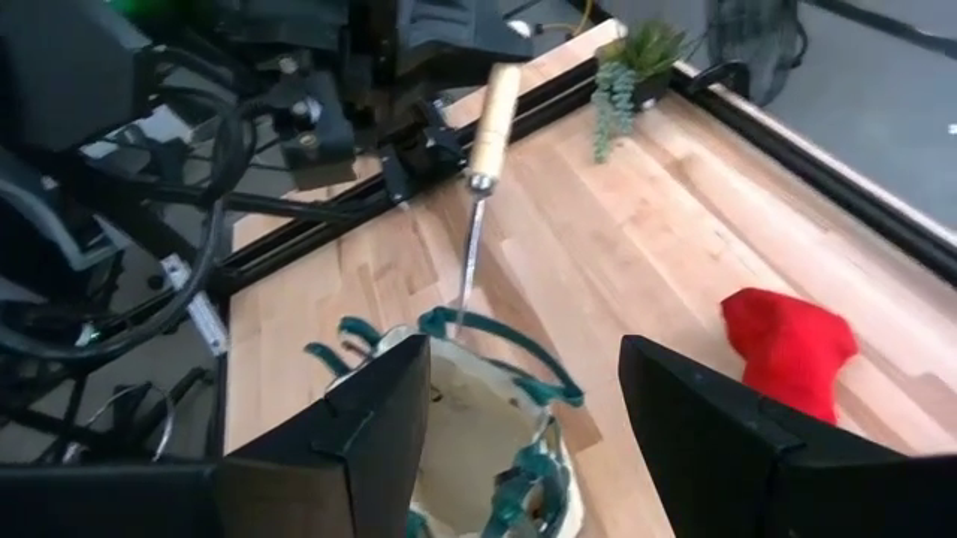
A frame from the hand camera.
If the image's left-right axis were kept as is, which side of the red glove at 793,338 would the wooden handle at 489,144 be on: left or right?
left
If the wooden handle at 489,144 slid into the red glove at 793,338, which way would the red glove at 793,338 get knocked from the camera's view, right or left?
right
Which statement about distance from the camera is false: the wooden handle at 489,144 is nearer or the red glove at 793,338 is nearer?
the red glove is nearer
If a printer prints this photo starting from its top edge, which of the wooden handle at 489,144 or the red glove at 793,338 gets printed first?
the wooden handle
